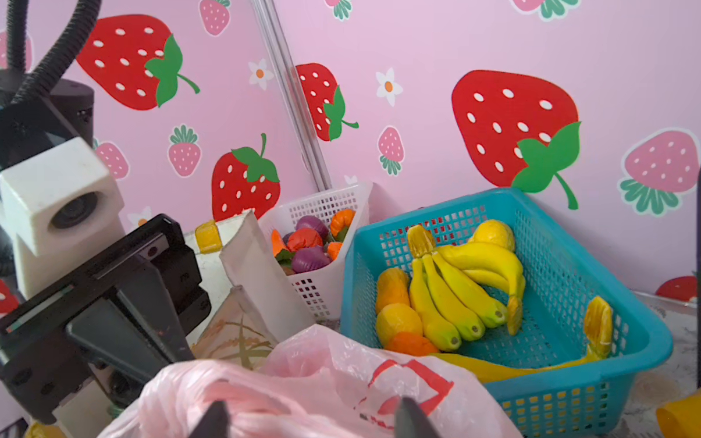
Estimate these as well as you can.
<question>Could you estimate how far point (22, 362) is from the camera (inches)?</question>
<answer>Around 6.2 in.</answer>
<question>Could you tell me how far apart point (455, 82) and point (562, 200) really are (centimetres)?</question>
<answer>Around 21.6 cm.</answer>
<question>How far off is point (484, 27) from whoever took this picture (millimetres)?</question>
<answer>Around 530 mm.</answer>
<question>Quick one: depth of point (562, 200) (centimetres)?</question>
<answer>Around 55.7 cm.</answer>
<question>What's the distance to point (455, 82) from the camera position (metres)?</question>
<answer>Around 0.599 m.</answer>
